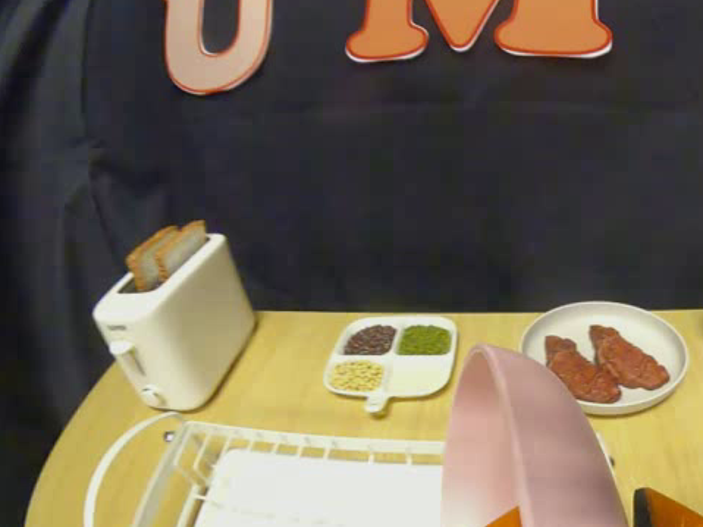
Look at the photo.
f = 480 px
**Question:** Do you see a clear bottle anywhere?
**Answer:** No

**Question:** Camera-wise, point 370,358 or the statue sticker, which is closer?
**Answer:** This photo doesn't show any statue sticker.

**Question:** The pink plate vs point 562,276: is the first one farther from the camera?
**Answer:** No

